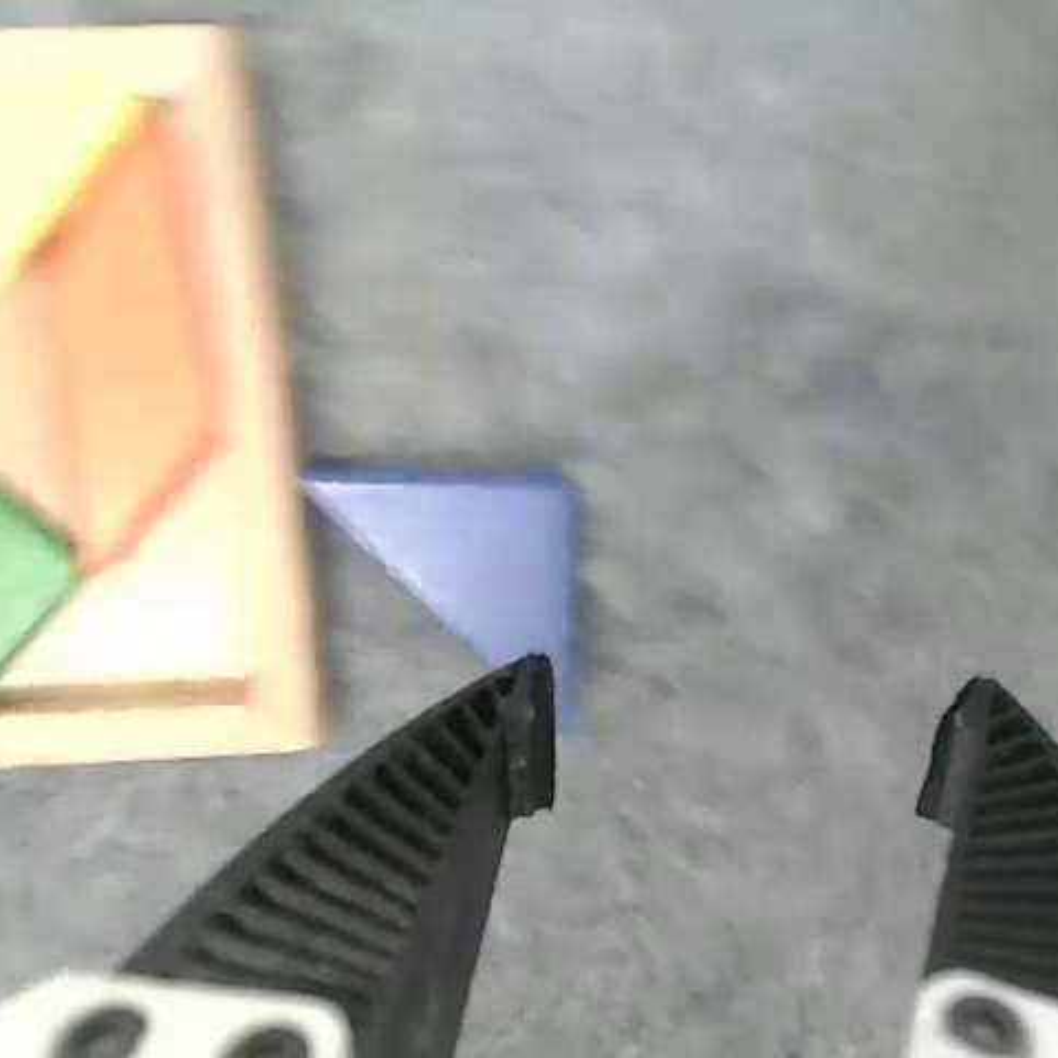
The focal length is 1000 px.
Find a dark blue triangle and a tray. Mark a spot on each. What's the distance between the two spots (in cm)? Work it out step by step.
Dark blue triangle: at (470, 558), depth ≈ 18.0 cm
Tray: at (272, 463), depth ≈ 17.4 cm
Difference across the image ≈ 3.8 cm
Depth difference = 18.0 - 17.4 = 0.6 cm
Distance = √(difference across the image² + depth difference²) = √(3.8² + 0.6²) = 3.8 cm
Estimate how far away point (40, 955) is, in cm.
19.7
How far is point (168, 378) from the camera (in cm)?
16.8
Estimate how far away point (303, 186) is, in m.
0.174
